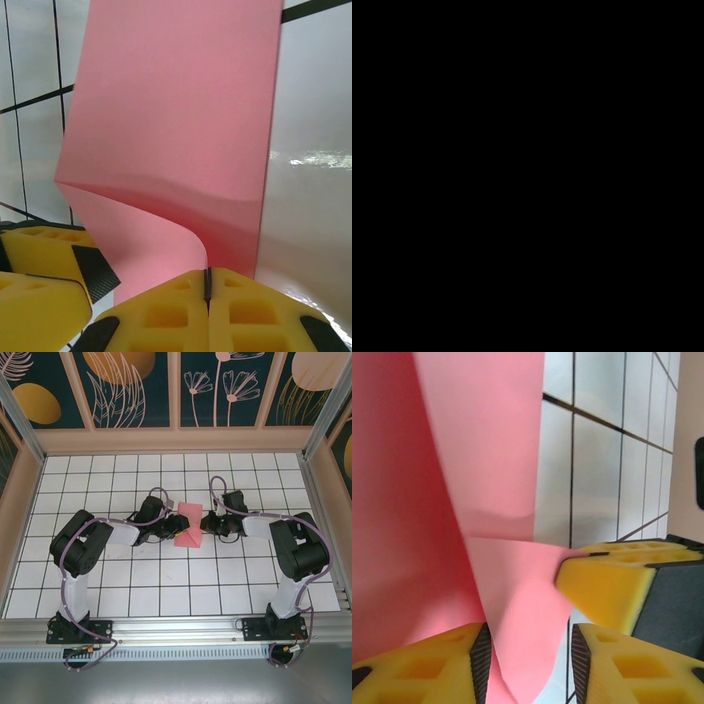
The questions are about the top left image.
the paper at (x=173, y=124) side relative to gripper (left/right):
left
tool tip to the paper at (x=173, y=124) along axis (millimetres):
53
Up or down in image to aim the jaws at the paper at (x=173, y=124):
up
